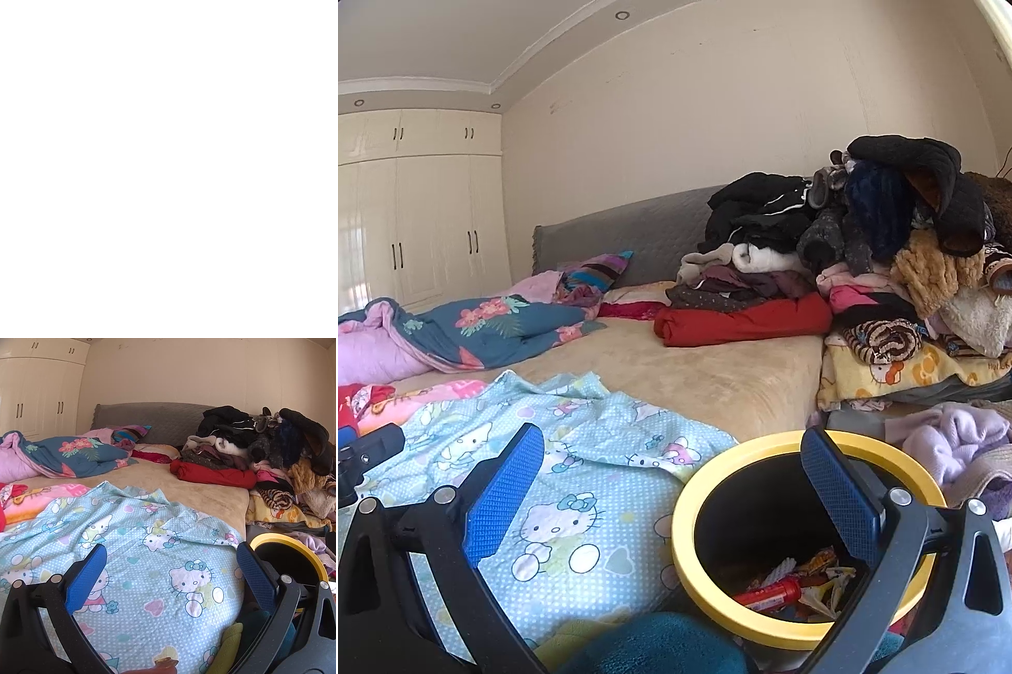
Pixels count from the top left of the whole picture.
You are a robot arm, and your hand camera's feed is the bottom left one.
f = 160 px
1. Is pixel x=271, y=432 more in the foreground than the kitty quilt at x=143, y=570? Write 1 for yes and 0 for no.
0
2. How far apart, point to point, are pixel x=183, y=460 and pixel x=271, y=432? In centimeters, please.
66.9 centimeters.
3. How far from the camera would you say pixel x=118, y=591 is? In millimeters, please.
243 millimeters.
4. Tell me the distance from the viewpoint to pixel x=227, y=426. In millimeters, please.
970 millimeters.
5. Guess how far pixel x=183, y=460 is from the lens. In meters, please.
0.972 meters.
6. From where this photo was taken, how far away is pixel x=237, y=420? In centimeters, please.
100.4 centimeters.
